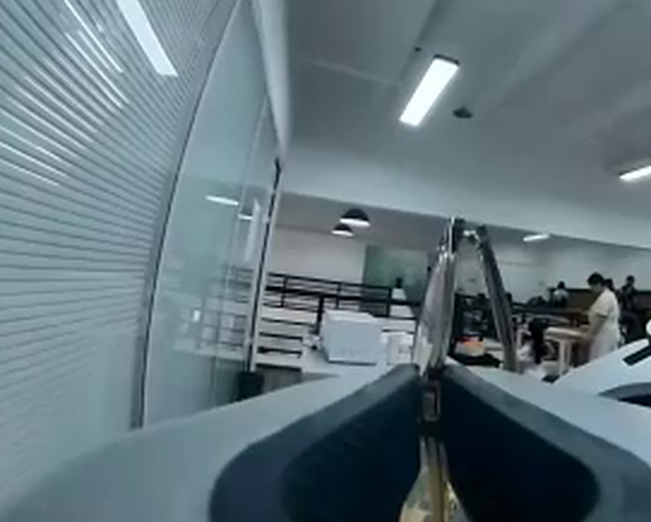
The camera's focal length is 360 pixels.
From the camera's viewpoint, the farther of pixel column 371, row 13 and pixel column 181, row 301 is pixel column 371, row 13.
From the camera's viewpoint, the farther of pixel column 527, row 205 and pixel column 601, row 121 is pixel column 527, row 205.
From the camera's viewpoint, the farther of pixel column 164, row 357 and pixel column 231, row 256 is pixel column 231, row 256.
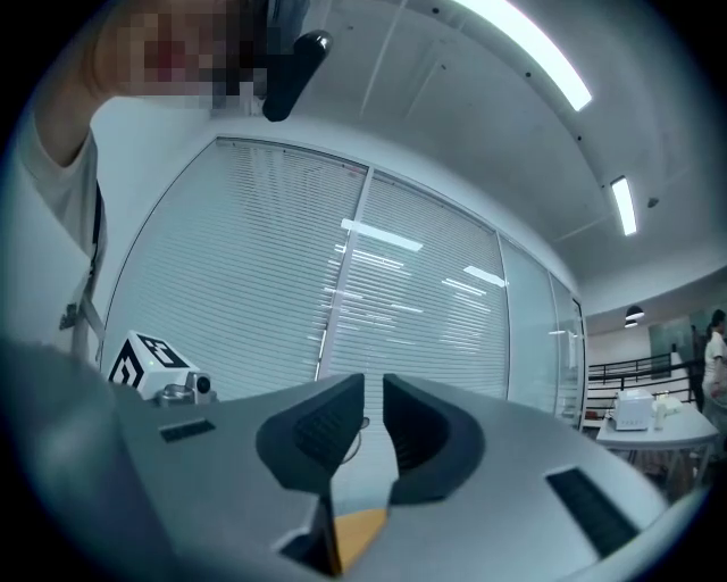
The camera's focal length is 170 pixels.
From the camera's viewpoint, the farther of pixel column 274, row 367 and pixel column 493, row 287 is pixel column 493, row 287.
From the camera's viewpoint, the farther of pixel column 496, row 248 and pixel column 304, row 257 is pixel column 496, row 248.
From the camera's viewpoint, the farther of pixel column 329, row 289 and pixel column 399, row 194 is pixel column 399, row 194.
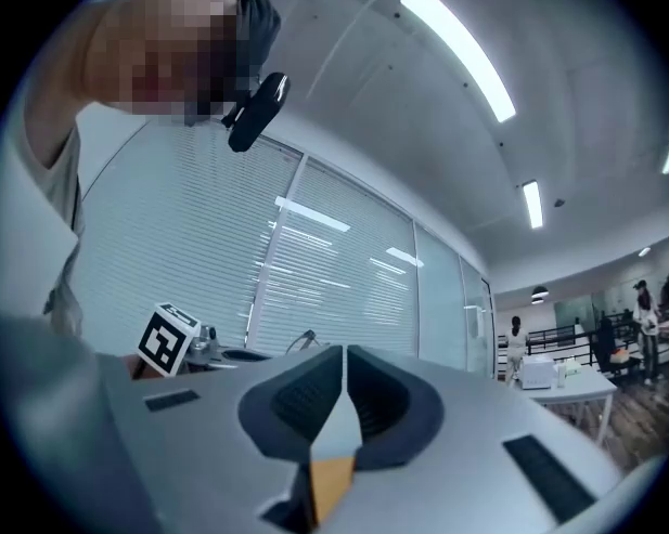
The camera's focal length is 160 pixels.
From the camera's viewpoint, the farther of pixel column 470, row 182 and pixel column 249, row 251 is pixel column 470, row 182.
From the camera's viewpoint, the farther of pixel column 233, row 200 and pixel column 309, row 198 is pixel column 309, row 198.
